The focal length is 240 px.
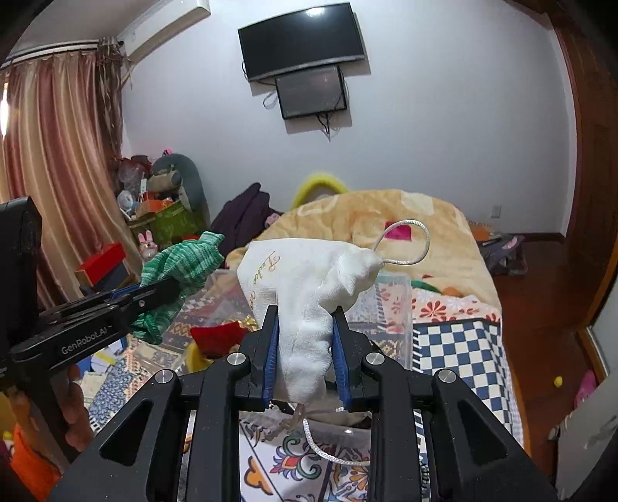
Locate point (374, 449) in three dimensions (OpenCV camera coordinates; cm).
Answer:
(1.9, 5.0, 4.5)

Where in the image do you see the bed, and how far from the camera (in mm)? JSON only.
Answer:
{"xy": [456, 332], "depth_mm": 224}

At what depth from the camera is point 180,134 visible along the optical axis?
5.011 feet

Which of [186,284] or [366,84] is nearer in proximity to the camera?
[186,284]

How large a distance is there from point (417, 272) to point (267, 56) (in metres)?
1.47

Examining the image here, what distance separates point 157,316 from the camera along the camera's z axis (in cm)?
15.6

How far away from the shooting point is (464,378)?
0.17 meters

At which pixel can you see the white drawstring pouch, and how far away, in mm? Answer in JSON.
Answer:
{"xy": [309, 286], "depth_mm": 121}

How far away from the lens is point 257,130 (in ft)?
4.68

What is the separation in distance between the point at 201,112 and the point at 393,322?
1825 mm

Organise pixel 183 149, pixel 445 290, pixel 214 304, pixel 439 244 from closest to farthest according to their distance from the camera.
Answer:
1. pixel 214 304
2. pixel 445 290
3. pixel 439 244
4. pixel 183 149

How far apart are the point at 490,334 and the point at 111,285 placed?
1.36m

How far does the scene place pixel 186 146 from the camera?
1.57 m

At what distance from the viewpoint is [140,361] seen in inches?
11.05

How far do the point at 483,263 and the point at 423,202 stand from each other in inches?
11.68

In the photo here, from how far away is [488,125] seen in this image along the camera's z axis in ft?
3.34

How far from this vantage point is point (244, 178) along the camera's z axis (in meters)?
1.63

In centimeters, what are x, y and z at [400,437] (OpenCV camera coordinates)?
(2.4, 4.5, 4.3)

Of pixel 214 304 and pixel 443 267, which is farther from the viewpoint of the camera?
pixel 443 267
